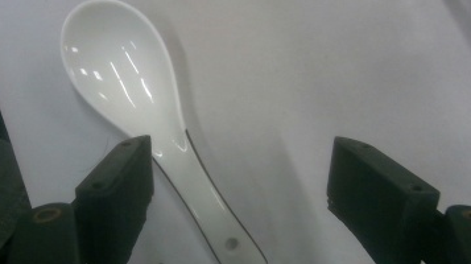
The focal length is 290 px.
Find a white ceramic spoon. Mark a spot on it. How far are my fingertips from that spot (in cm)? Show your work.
Where the fingertips would meet: pixel (237, 151), depth ≈ 11.2 cm
White ceramic spoon: pixel (153, 131), depth ≈ 12.2 cm
Ahead = object depth − fingertip depth = 12.2 − 11.2 = 1.0 cm
Right of the fingertips ≈ -3.5 cm
Down from the fingertips ≈ -0.8 cm
Total distance = √(ahead² + right² + down²) = √(1.0² + (-3.5)² + (-0.8)²) = 3.7 cm
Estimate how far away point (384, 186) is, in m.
0.07
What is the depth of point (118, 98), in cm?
12.4
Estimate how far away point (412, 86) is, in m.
0.14
